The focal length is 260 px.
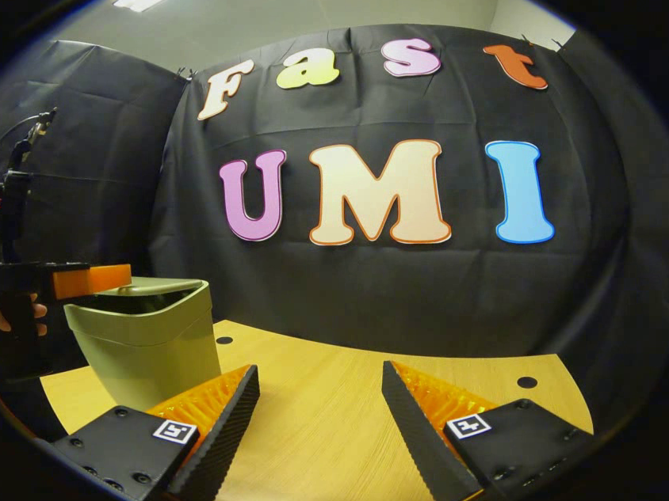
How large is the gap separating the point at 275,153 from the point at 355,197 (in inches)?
12.19

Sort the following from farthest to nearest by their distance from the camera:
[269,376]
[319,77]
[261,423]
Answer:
[319,77]
[269,376]
[261,423]

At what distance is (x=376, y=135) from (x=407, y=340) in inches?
25.29

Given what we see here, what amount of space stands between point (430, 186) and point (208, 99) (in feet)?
3.291

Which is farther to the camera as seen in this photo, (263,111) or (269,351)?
(263,111)

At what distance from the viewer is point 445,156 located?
22.52 inches

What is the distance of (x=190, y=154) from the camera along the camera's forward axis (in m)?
0.856

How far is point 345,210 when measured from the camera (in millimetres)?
665

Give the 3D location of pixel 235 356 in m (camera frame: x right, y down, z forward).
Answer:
(-0.262, 0.325, 0.588)

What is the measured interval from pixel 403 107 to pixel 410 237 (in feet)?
1.414

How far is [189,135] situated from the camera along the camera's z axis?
0.857 metres

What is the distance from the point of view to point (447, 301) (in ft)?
1.925

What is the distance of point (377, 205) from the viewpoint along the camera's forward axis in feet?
2.085

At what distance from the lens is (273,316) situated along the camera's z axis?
761mm

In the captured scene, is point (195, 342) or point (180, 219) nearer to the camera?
point (195, 342)

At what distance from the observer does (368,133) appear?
0.636 metres

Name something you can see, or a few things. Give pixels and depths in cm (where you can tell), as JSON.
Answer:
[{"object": "wooden table", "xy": [327, 436], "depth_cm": 32.6}, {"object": "bin", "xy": [153, 349]}]

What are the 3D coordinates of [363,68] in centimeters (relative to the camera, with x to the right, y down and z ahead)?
(10.8, -69.1, 63.2)
